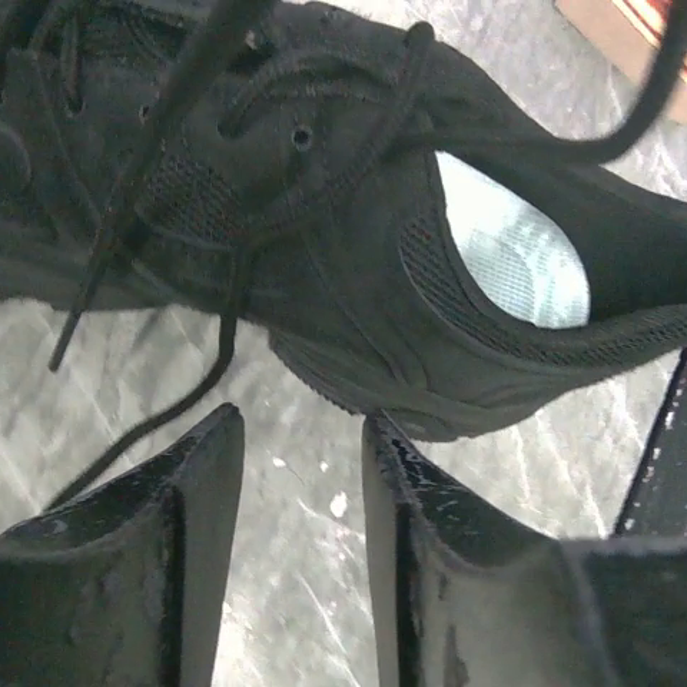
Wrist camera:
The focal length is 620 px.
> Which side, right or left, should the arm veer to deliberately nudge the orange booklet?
right
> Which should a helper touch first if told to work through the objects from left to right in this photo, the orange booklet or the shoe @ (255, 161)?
the shoe
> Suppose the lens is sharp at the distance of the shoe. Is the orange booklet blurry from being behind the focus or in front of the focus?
behind the focus
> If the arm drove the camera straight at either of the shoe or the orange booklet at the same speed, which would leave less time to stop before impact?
the shoe
